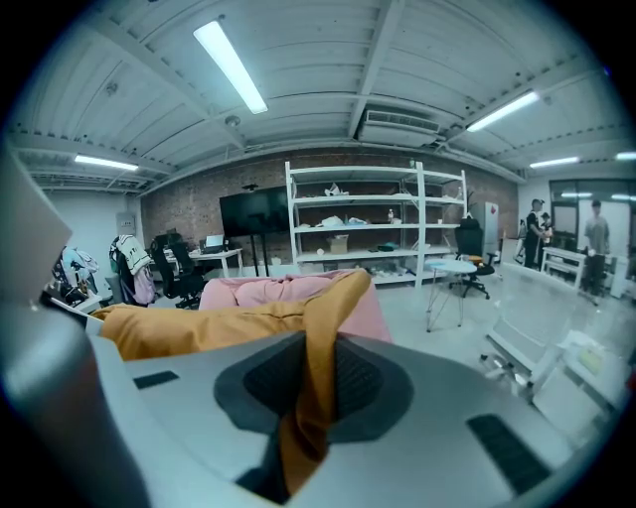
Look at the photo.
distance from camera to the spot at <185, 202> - 2.60 metres.
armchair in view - Yes.
